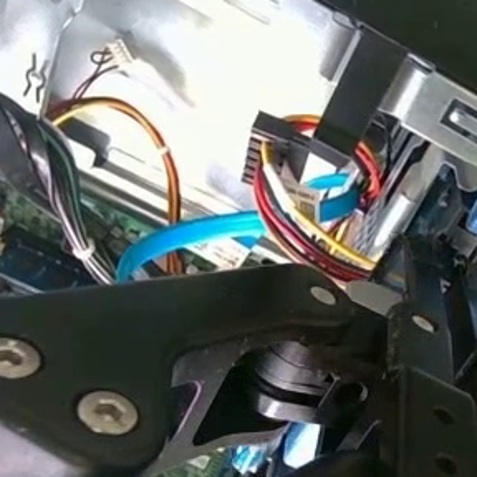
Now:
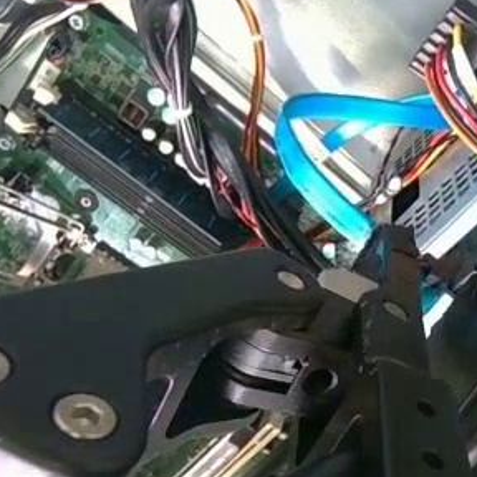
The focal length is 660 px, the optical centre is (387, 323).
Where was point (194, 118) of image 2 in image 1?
[100, 253]
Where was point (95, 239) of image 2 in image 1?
hidden
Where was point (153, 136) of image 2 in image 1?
hidden
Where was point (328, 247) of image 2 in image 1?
hidden
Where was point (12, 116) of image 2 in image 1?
out of view
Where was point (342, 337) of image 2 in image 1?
moved
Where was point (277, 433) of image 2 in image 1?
out of view
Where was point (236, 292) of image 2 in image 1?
on the gripper
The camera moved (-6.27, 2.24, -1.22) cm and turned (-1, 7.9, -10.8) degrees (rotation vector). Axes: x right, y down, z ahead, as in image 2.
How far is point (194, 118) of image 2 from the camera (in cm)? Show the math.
Match in image 1: (100, 253)
Lens distortion: small
Without the rotation = (100, 253) rotated by (1, -7.9, 10.8) degrees = (5, 170)
Disparity in x = 5 - 194 = -189 px
Pixels from centre = 5 - 387 = -382 px
Depth = (focal length * move right - pixels from centre * move ahead) / disparity = (660 * (-6.27) - (-382) * (-1.22)) / (-189) = (-4138.2 - 466.04) / (-189) = -4604.24 / (-189) = 24.4 cm
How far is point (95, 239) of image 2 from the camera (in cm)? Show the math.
Match in image 1: hidden, so can't triangulate
Depth by eye: about 34.0 cm
